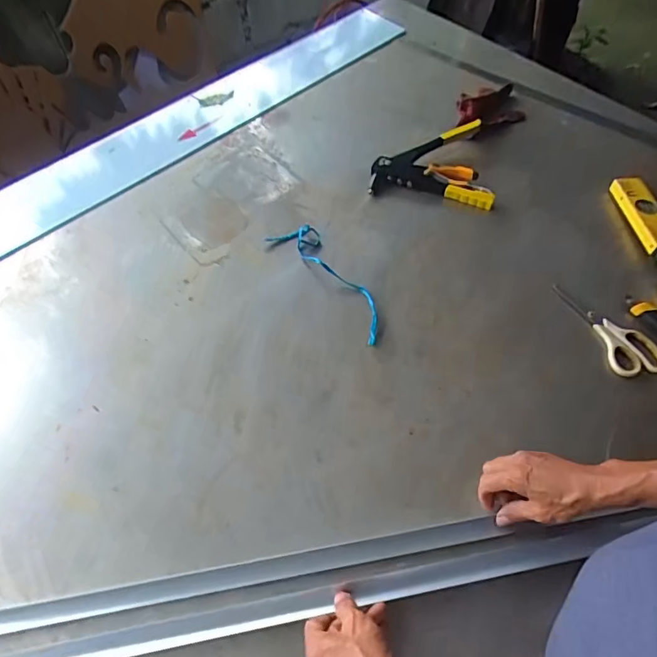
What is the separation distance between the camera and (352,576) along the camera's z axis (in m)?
0.558

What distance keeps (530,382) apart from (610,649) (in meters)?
0.404

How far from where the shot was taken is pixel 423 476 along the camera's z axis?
0.630 meters

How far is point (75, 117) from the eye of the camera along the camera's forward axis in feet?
5.012

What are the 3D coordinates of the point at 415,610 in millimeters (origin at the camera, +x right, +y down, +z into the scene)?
(100, 322, 536)

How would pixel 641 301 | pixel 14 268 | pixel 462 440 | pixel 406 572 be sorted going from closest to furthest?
pixel 406 572 < pixel 462 440 < pixel 641 301 < pixel 14 268

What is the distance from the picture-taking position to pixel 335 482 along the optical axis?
24.69 inches

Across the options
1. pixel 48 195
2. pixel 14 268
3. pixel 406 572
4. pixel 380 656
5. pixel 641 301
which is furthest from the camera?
pixel 48 195

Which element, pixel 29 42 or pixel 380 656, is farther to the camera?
pixel 29 42

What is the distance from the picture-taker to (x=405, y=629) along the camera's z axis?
526mm

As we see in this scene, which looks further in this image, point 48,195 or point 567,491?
point 48,195

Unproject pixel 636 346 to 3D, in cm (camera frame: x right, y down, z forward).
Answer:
(46.8, 2.7, 71.1)

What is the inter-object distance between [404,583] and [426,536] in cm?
6.1

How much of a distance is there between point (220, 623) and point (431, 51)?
1231 mm

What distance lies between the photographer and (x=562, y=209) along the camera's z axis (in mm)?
1030

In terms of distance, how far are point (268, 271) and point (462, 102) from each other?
2.001 feet

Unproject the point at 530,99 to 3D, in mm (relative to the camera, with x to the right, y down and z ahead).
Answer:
(459, -520, 1063)

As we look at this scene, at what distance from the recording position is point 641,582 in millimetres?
331

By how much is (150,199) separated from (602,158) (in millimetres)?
919

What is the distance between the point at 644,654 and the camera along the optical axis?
0.983 feet

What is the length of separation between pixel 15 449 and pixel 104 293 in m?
0.274

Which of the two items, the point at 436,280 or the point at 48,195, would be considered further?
the point at 48,195

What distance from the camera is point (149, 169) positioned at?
100.5cm
